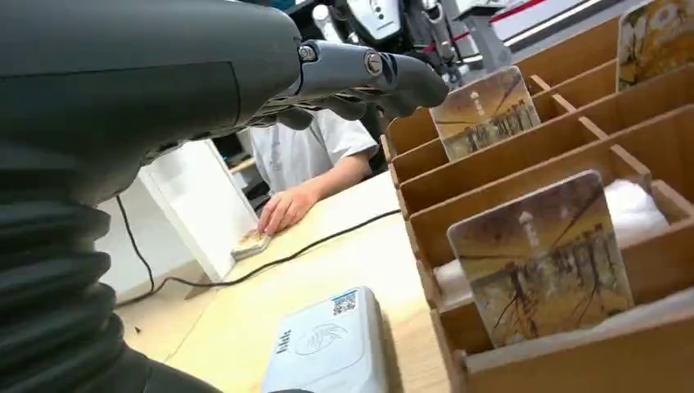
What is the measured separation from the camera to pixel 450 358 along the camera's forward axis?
12.2cm

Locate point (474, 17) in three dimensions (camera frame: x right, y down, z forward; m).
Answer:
(0.882, -1.319, 2.537)

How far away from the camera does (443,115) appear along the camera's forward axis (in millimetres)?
202

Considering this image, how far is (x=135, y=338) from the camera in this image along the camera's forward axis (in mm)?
470

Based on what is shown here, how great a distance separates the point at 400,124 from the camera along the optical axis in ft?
0.750

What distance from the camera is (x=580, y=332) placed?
0.130 m

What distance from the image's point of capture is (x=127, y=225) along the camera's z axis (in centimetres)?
63.9

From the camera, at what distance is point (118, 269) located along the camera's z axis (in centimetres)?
69.1

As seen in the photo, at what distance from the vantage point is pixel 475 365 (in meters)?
0.123

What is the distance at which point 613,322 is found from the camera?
125mm
